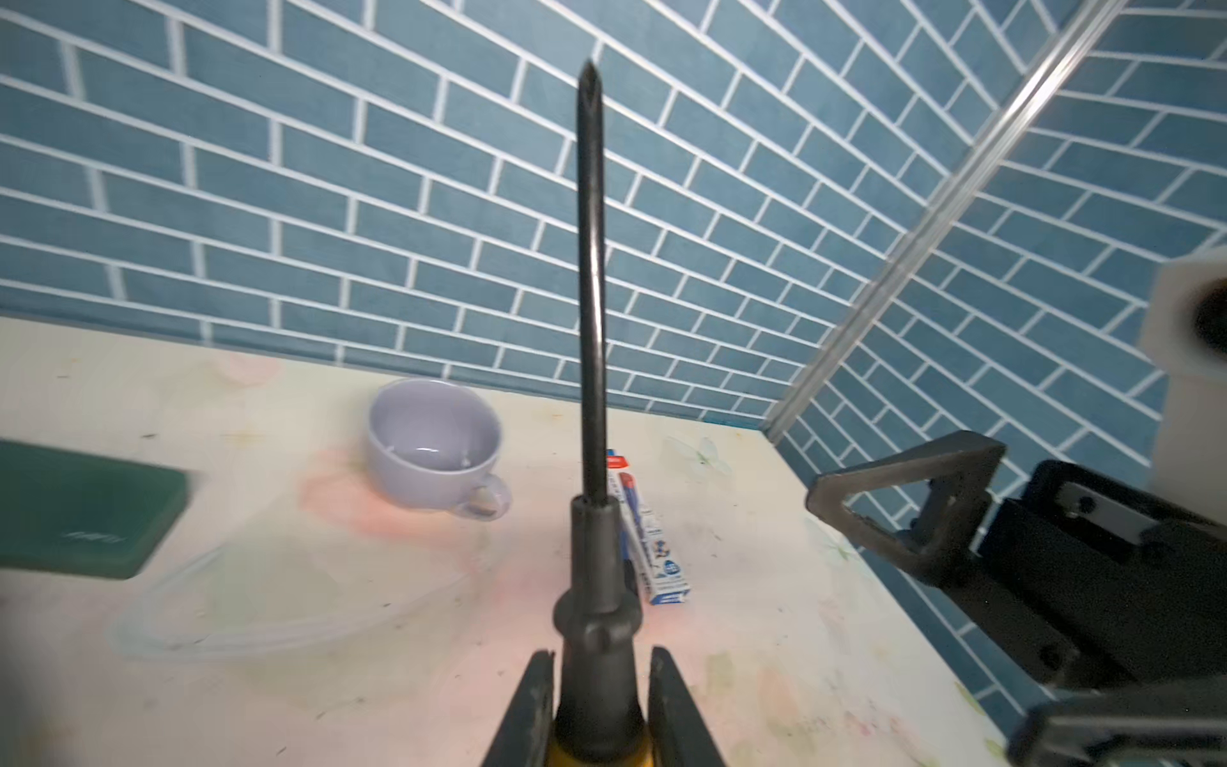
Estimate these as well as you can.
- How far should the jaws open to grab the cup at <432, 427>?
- 10.9 centimeters.
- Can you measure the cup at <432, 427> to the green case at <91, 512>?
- 22.8 centimeters.
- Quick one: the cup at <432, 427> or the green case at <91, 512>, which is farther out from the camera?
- The cup.
